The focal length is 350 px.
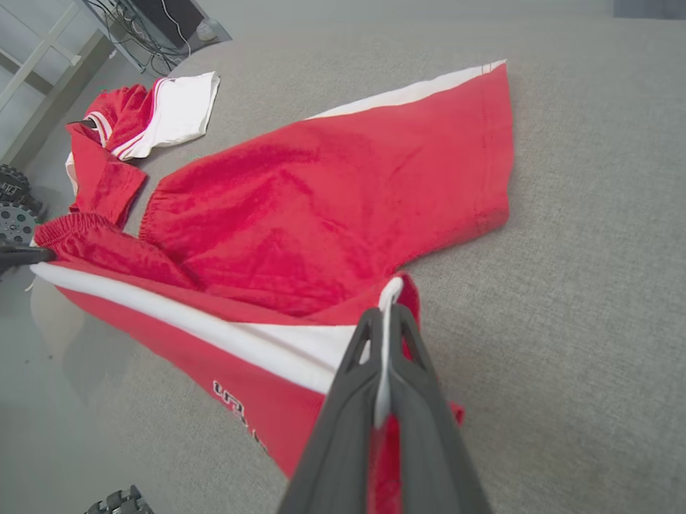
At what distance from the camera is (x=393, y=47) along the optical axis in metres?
0.338

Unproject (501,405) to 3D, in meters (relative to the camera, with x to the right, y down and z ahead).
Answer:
(0.075, 0.071, 0.161)

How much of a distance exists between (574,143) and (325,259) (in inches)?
6.76

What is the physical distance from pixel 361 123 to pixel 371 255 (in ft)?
0.350

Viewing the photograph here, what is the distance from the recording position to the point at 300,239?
0.820ft

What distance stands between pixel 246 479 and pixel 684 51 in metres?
0.391

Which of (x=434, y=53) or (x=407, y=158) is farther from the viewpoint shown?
(x=434, y=53)

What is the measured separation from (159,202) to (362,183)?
18.1 centimetres

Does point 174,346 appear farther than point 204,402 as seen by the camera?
No

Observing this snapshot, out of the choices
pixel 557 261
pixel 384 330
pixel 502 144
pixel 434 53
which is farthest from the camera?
pixel 434 53

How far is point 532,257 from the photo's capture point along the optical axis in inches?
7.17

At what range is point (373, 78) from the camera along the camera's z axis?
321mm

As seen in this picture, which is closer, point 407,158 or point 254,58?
point 407,158

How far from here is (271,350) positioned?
5.41 inches

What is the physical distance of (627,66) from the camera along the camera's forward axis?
21.4cm

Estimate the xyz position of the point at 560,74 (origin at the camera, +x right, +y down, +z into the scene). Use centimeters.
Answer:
(15.3, -12.9, 23.3)

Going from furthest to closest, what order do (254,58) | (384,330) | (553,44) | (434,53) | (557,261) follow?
1. (254,58)
2. (434,53)
3. (553,44)
4. (557,261)
5. (384,330)

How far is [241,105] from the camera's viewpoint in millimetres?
402

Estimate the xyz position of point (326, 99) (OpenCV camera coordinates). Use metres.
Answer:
(-0.016, -0.147, 0.334)

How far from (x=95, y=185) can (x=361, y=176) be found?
1.085 feet

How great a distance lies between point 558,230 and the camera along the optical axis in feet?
0.598

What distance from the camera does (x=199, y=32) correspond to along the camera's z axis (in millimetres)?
1580

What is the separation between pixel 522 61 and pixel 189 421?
0.361 meters
